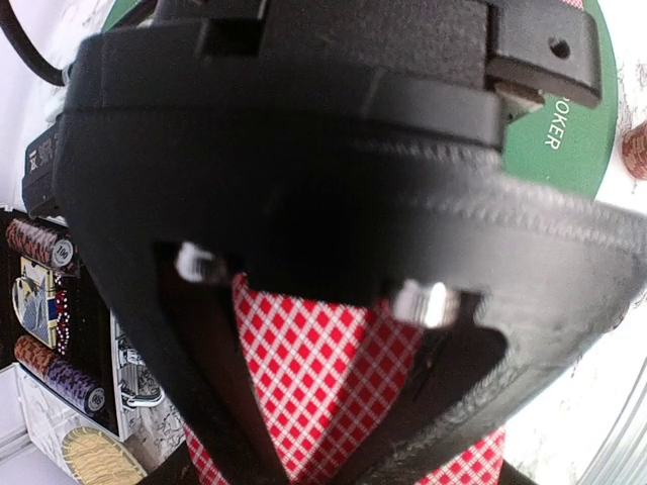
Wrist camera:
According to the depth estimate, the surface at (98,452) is 29.9cm from the camera.
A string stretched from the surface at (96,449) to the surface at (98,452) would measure 0.6cm.
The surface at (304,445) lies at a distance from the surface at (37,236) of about 34.0cm.
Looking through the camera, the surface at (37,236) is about 25.0cm away.
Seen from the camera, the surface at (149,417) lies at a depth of 28.4cm.
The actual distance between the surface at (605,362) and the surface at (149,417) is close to 41.5cm.
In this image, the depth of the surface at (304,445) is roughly 6.6cm.
